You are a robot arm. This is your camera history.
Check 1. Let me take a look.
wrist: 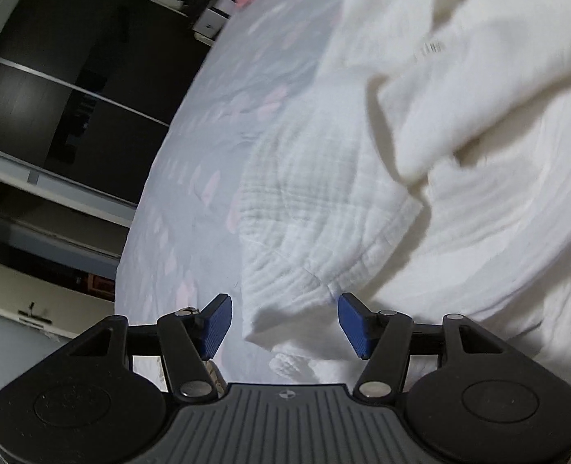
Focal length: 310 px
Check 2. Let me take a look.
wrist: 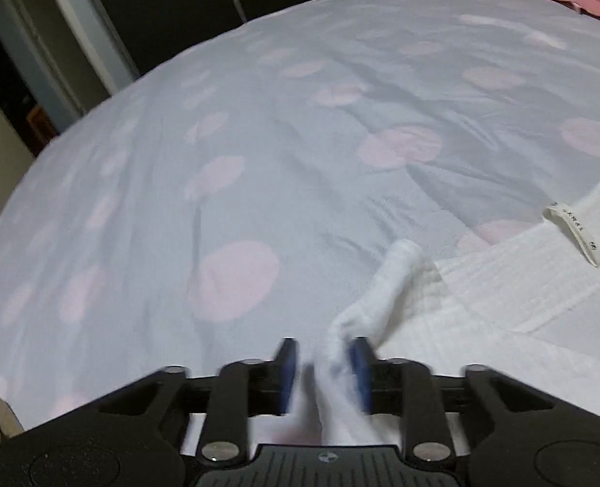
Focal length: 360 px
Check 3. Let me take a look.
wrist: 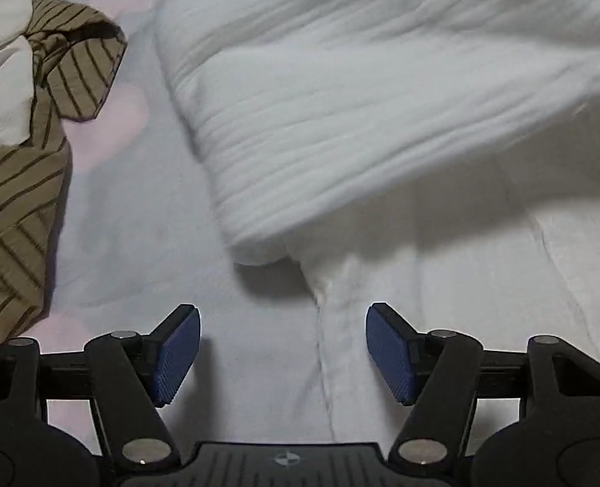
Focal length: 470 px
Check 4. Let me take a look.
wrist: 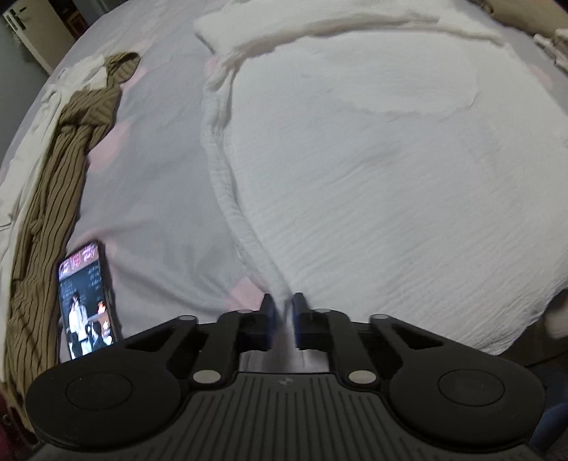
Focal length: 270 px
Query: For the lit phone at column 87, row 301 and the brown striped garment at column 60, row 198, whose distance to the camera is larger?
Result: brown striped garment
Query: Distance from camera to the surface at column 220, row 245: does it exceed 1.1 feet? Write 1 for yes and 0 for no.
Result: 0
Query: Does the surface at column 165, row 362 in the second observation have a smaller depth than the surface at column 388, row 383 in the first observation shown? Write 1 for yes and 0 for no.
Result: 0
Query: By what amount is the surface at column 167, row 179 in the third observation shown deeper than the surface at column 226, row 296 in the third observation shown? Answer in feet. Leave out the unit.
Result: 0.1
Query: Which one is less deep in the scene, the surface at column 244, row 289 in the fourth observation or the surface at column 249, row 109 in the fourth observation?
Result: surface at column 244, row 289 in the fourth observation
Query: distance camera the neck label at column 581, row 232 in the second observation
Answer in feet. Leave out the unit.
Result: 0.5
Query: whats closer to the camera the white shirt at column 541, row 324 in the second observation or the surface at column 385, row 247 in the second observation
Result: white shirt at column 541, row 324 in the second observation
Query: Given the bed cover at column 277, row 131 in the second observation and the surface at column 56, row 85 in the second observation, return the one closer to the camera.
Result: bed cover at column 277, row 131 in the second observation
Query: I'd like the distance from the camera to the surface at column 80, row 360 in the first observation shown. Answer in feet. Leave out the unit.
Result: 0.2
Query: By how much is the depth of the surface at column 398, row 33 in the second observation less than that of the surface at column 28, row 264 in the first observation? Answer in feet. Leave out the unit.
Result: 6.4
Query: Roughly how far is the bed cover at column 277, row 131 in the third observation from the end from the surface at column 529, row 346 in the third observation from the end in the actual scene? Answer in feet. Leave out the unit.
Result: 1.0
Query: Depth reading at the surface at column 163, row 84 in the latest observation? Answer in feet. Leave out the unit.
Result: 0.9
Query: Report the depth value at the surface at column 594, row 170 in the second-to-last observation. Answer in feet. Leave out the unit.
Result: 0.6
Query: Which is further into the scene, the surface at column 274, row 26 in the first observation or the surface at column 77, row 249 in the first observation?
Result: surface at column 77, row 249 in the first observation
